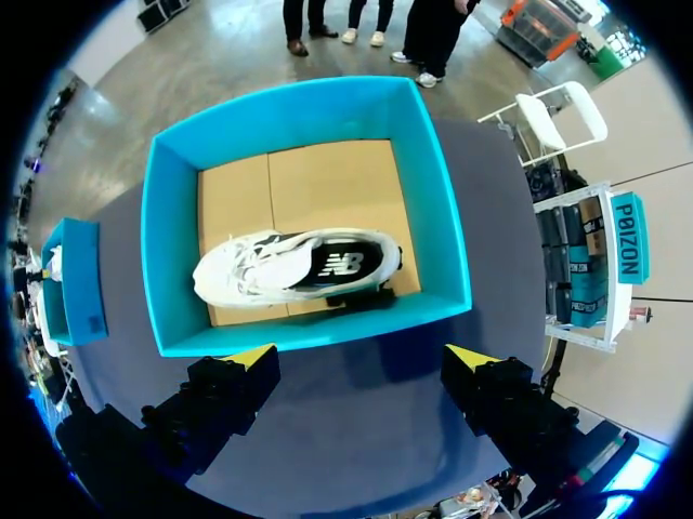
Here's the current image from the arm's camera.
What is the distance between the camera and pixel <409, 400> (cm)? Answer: 35.4 cm from the camera.
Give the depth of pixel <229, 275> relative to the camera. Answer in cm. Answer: Close to 24.1 cm.
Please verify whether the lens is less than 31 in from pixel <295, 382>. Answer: Yes
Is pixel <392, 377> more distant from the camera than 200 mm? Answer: Yes
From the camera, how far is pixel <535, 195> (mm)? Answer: Approximately 1109 mm.
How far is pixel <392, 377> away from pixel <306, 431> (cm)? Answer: I'd say 19.5 cm.
